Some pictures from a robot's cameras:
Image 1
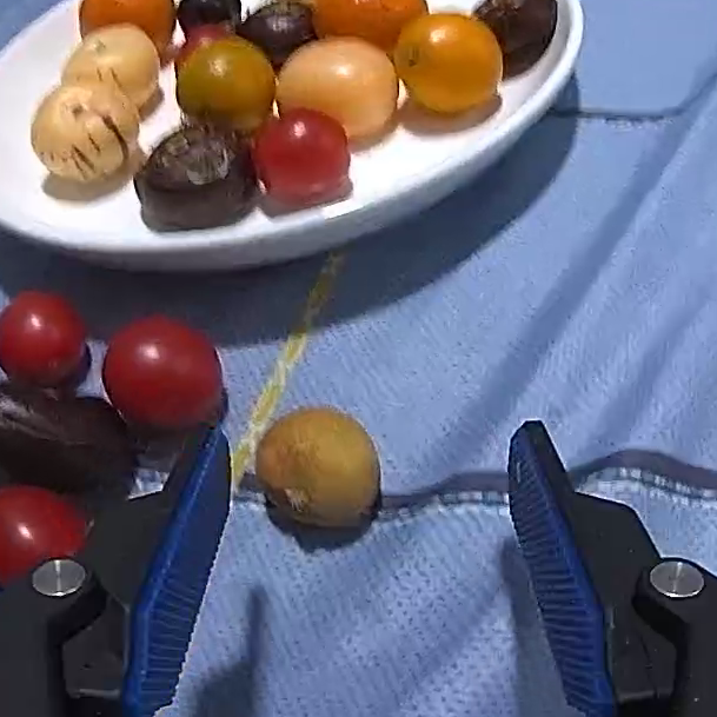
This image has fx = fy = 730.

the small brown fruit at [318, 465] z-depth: 152 millimetres
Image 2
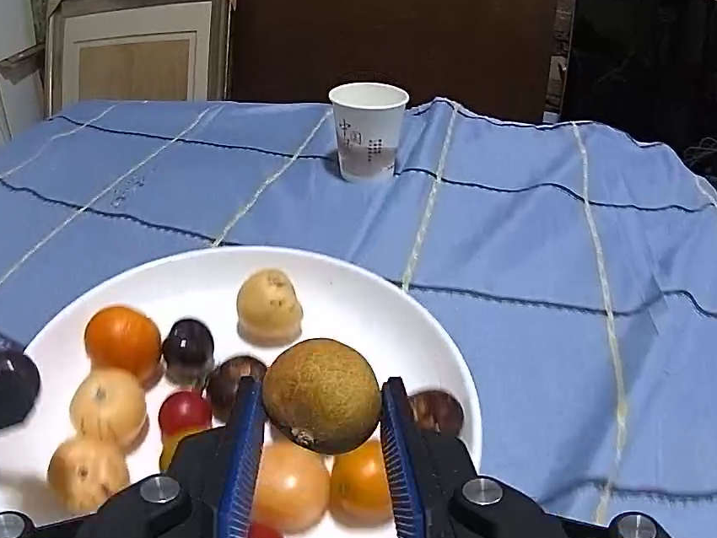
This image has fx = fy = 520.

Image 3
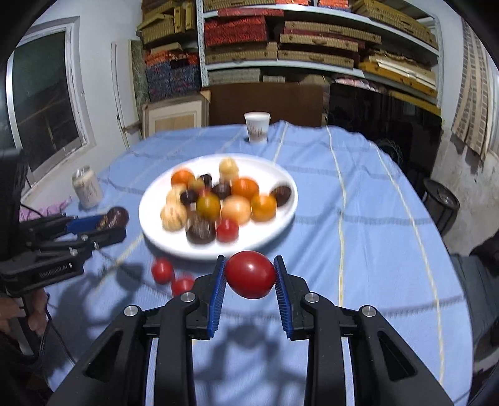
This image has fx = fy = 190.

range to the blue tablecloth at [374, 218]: 280 millimetres
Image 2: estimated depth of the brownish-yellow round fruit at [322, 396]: 111 millimetres
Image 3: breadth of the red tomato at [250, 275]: 27 millimetres
